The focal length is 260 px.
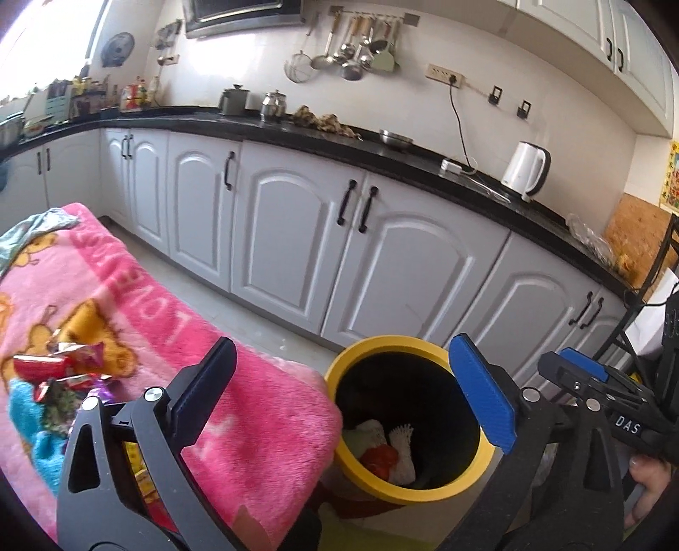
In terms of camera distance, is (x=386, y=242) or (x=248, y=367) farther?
(x=386, y=242)

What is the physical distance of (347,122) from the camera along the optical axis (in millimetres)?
1059

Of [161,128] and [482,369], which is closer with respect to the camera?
[482,369]

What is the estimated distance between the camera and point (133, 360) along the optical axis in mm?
200

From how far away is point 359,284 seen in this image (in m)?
0.762

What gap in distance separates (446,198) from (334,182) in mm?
283

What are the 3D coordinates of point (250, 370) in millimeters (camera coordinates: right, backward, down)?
(-91, -242, 103)

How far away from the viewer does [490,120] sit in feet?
2.772

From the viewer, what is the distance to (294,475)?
0.536ft

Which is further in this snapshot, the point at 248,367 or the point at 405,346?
the point at 405,346

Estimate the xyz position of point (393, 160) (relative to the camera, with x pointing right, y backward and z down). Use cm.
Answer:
(12.4, -56.0, -25.2)

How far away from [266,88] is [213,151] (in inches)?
26.21

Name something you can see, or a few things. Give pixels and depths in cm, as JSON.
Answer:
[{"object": "white kettle", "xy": [526, 170], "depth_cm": 73.5}, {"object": "yellow-rimmed black trash bin", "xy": [339, 369], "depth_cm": 33.7}, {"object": "pink blanket", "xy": [141, 323], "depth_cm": 24.1}, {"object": "red plastic bag", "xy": [379, 460], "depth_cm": 36.5}]

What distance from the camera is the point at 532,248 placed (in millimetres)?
536

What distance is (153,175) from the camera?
869 millimetres

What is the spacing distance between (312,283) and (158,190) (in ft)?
2.638

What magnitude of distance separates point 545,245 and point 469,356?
63.1 centimetres

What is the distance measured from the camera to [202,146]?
0.728m
